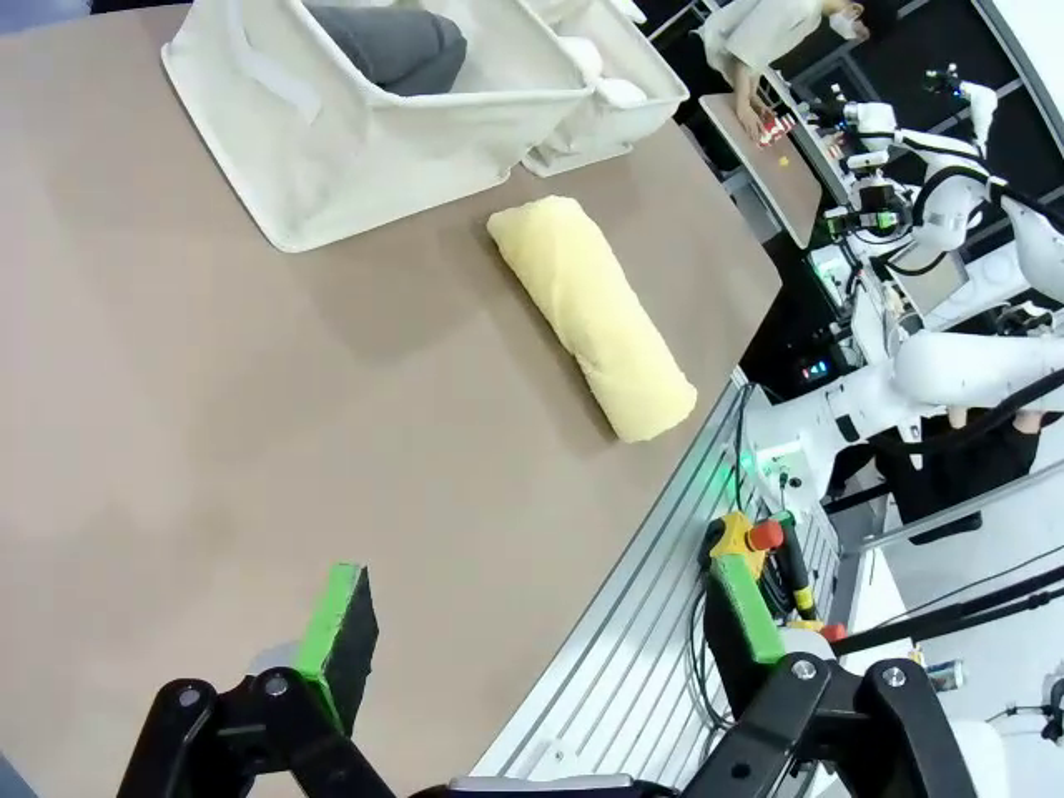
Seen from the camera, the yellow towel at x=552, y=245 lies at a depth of forty-seven centimetres.
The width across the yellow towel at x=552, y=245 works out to seven centimetres.
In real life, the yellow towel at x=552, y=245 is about twenty-one centimetres long.
